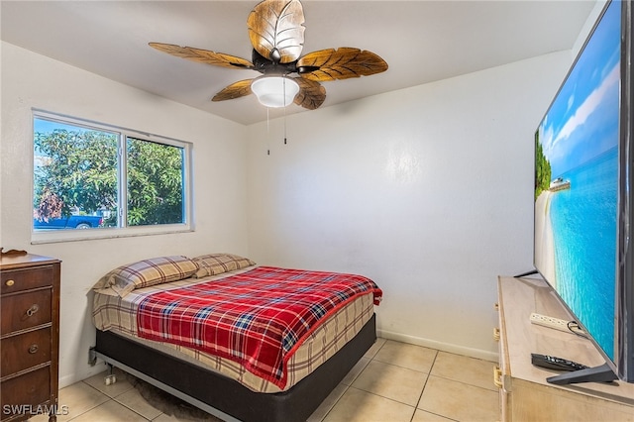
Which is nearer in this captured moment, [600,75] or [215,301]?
[600,75]

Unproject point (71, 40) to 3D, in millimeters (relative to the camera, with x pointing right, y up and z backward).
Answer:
(-1710, 1192, -1955)

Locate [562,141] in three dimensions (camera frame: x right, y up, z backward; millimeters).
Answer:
(1059, 302, -1211)

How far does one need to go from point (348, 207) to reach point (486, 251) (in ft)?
4.57

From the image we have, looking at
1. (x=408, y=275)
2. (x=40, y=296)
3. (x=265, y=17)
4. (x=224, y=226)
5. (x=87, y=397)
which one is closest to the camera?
(x=265, y=17)

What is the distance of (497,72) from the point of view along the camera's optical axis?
2434mm

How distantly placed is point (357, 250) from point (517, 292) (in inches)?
63.4

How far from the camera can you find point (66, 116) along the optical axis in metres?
2.29

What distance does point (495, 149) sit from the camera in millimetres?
2441

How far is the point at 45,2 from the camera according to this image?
1.61m

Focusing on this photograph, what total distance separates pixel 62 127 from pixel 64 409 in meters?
2.12

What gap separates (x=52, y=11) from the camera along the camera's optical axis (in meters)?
1.68

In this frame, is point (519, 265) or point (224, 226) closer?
point (519, 265)

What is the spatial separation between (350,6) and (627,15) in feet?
4.56

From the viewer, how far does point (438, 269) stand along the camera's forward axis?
2674mm

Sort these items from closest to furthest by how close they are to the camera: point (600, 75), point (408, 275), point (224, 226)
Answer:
point (600, 75)
point (408, 275)
point (224, 226)

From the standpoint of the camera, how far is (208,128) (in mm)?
3432

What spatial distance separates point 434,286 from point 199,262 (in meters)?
2.33

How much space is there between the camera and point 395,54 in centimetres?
223

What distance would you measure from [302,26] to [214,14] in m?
0.69

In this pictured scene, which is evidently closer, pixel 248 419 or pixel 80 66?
pixel 248 419

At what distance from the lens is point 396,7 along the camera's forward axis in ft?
5.58

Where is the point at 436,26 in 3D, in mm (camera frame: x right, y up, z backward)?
(801, 1240, -1881)
